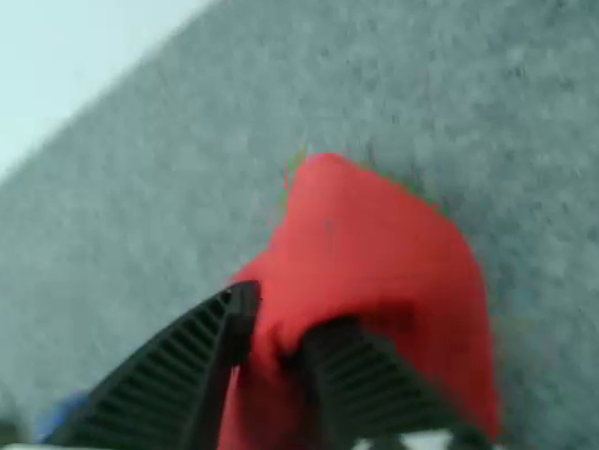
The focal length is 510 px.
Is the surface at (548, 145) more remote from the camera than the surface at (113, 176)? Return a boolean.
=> False
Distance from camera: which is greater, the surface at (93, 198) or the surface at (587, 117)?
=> The surface at (93, 198)
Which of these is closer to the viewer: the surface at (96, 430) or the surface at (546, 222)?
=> The surface at (96, 430)
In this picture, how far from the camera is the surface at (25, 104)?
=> 17.5 inches
